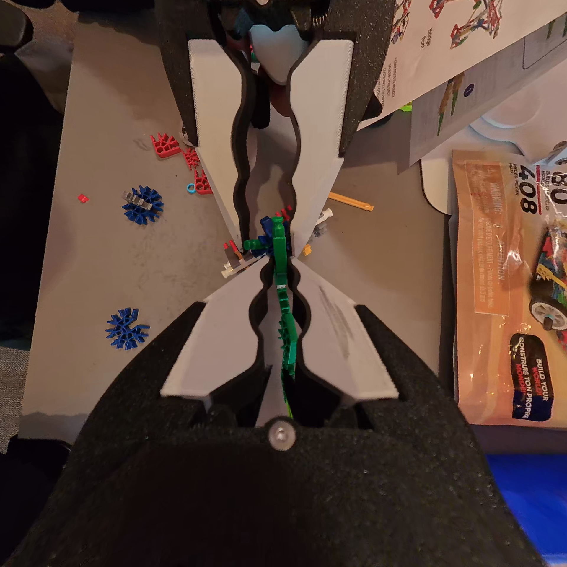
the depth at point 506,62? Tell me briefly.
The estimated depth of point 506,62 from the camera is 0.135 m.
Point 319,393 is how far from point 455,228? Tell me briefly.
The Euclidean distance from point 455,228 to point 319,393 measures 0.231 m.
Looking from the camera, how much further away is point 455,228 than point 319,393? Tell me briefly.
In this image, point 455,228 is behind point 319,393 by roughly 0.153 m.
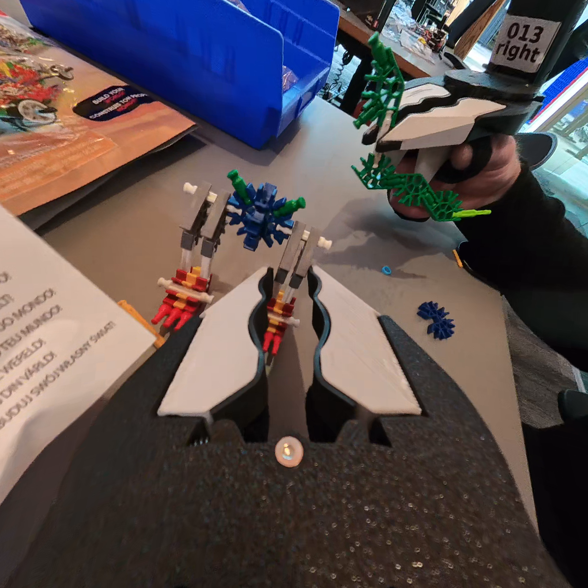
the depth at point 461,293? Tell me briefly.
The estimated depth of point 461,293 from the camera is 0.277 m.
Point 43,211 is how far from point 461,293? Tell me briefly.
The Euclidean distance from point 461,293 to point 43,211 measures 0.374 m.
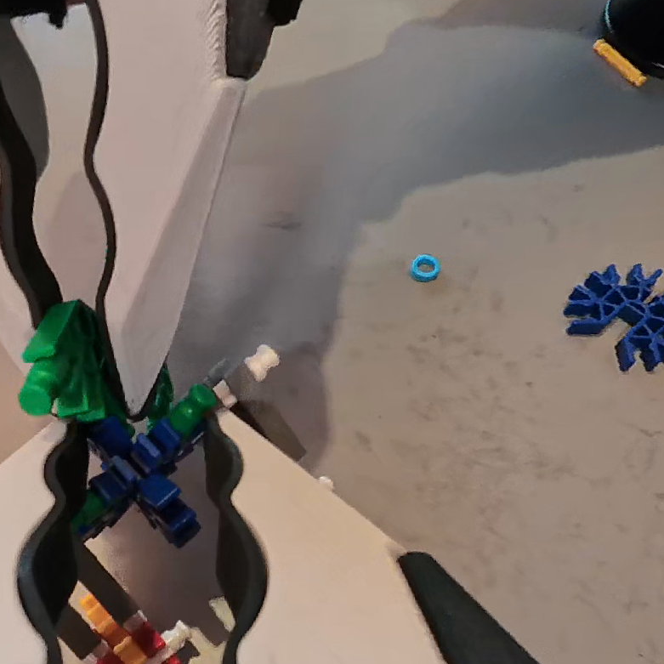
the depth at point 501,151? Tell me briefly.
The estimated depth of point 501,151 from the camera is 0.305 m.
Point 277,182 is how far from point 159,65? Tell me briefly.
The Euclidean distance from point 159,65 to point 277,182 measures 0.174 m.
